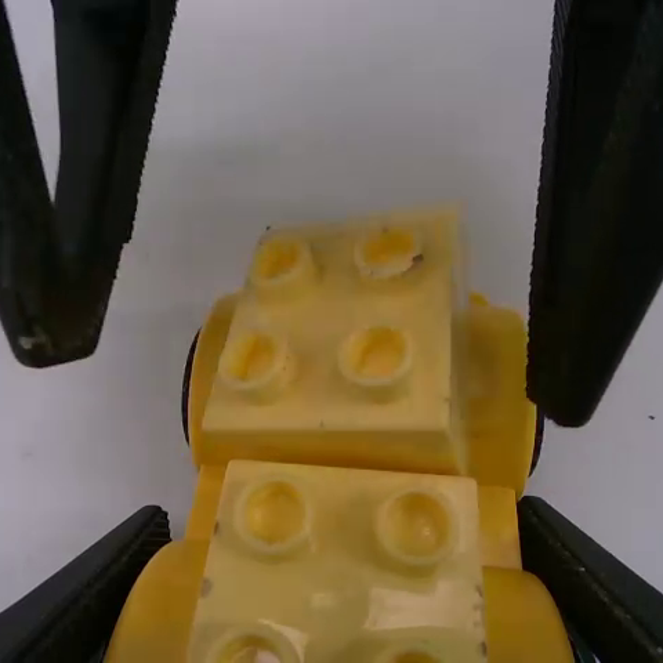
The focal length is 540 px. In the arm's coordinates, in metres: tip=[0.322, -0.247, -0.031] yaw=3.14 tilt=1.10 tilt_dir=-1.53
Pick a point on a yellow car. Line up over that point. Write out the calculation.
Yellow car: pixel (339, 554)
Spot straight below the gripper: (339, 532)
Offset right in the image ~ 0.002 m
Offset up in the image ~ -0.012 m
Image right, in the arm's axes = (cos(yaw), sin(yaw)) = (cos(3.14), sin(3.14)) = (-1.000, 0.002)
Image up, in the arm's axes = (-sin(yaw), cos(yaw)) = (-0.002, -1.000)
Move = offset right * image right + offset up * image up = 0.002 * (-1.000, 0.002) + (-0.012) * (-0.002, -1.000) = (-0.002, 0.012) m
Goal = tip + move = (0.322, -0.247) + (-0.002, 0.012) = (0.320, -0.235) m
Length of the move = sqrt((-0.002)**2 + 0.012**2) = 0.012 m
Lined up already (within 0.02 m)? 0.012 < 0.02, so yes
